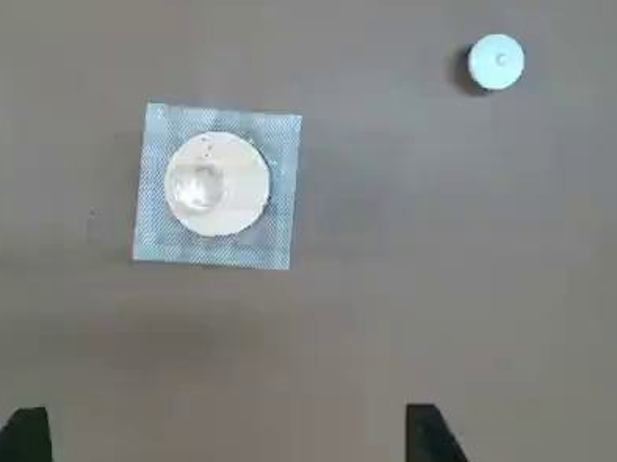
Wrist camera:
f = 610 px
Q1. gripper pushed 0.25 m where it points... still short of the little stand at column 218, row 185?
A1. yes

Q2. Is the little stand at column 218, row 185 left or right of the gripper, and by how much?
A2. 0.030 m to the left

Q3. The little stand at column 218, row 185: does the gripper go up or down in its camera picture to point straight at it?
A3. up

